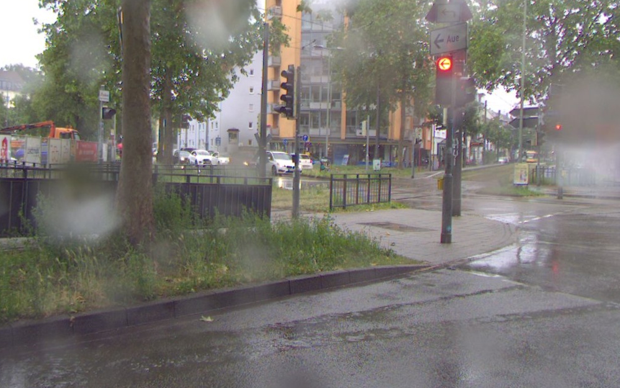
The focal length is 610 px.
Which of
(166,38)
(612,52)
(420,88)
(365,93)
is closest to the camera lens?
(420,88)

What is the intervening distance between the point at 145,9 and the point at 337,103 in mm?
61384

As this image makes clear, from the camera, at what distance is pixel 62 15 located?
2454cm

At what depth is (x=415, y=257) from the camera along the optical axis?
901cm

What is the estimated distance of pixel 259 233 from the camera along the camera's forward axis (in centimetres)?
818

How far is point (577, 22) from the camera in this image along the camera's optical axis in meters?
37.1

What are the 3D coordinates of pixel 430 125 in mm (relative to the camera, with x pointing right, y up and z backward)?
(2092, 1184, -11288)

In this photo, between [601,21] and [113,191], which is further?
[601,21]

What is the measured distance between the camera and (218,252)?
23.5ft

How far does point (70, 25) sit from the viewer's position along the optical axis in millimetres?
23915

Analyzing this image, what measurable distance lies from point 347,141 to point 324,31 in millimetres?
15911

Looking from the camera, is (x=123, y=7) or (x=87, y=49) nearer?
(x=123, y=7)

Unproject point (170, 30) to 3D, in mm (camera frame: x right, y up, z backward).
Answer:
(-5988, 6752, -25403)

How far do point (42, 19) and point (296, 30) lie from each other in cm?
4433

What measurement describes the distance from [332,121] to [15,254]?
62.2m

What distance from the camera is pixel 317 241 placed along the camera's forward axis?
29.0 feet

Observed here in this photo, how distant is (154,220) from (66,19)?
20.2 m

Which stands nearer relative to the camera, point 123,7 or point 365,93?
point 123,7

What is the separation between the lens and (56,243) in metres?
6.02

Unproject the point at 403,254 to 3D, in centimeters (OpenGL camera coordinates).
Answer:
(126, -80, -893)

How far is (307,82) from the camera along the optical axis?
67.2 m

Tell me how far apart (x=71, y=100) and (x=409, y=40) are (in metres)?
47.9

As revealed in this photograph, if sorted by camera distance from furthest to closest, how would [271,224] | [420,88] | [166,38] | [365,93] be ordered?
[365,93]
[166,38]
[420,88]
[271,224]
